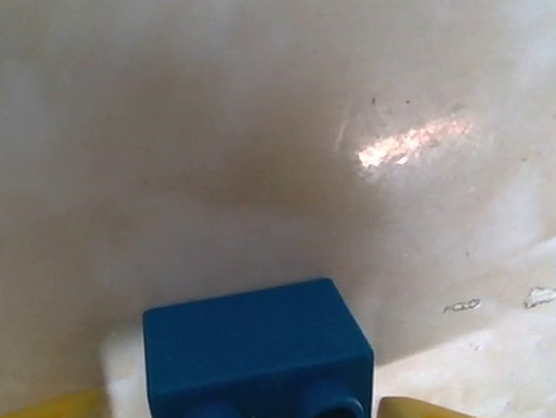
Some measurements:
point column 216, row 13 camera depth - 70 millimeters.
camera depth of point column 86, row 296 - 83 millimeters.
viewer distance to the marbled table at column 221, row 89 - 74 millimeters.
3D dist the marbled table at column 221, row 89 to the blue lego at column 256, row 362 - 37 millimeters.
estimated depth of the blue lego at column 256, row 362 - 75 millimeters.
